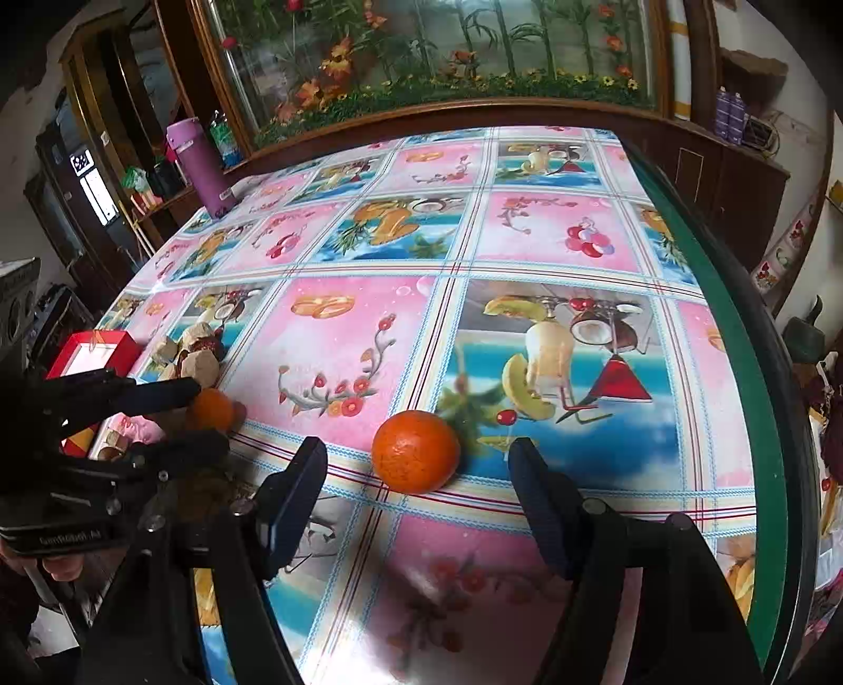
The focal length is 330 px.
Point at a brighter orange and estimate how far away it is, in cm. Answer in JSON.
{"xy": [414, 448], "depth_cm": 11.1}
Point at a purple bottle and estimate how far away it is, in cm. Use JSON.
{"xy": [185, 136], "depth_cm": 35.6}
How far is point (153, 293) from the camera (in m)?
0.350
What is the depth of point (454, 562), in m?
0.107
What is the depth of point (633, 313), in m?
0.163
